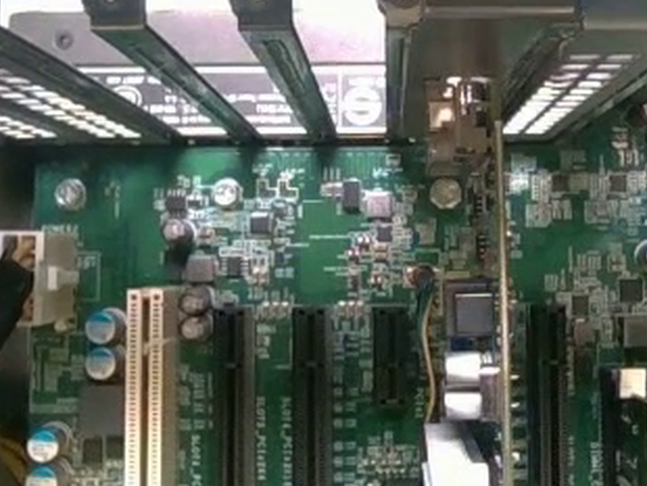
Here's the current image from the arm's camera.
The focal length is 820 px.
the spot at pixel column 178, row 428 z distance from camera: 220 millimetres
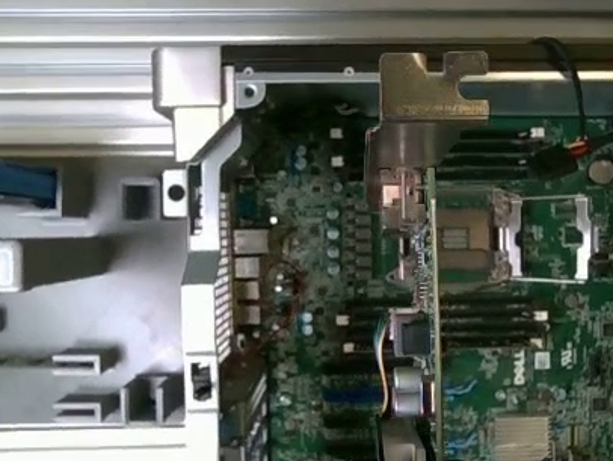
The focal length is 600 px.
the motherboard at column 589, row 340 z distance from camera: 434 millimetres
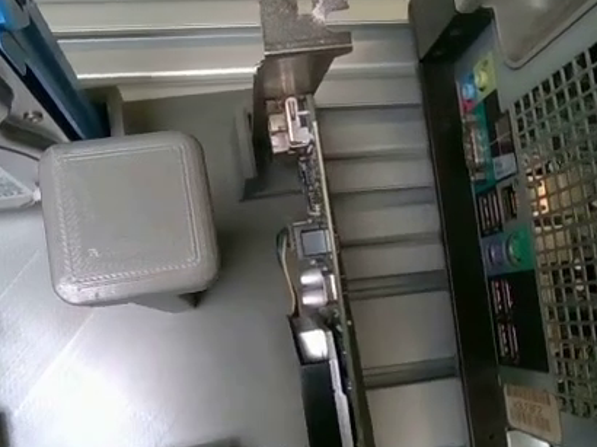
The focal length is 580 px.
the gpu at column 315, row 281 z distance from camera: 164 millimetres
